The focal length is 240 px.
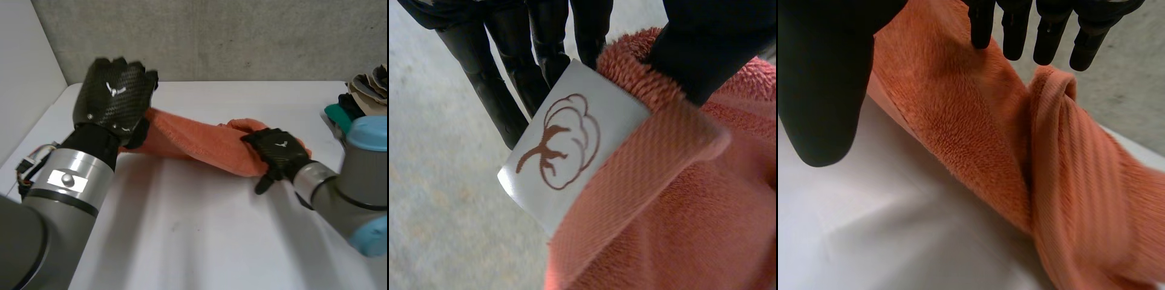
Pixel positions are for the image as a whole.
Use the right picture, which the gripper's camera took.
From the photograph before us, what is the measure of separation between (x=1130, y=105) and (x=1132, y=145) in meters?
0.09

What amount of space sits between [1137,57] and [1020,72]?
0.28m

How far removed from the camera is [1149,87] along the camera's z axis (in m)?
0.52

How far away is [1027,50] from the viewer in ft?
2.14

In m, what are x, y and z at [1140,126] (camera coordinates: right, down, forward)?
(0.396, -0.038, 0.546)

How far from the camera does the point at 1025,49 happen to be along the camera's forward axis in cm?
65.7

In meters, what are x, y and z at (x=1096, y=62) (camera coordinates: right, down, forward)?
(0.305, -0.193, 0.567)

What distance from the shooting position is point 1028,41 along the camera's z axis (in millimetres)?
646

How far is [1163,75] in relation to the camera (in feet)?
1.65

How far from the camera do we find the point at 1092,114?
59.8 cm

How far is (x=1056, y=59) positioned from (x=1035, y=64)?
0.184 ft

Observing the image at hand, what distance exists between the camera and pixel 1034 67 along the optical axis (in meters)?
0.66

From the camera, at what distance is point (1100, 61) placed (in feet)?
1.84

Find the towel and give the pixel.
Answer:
(960, 120)
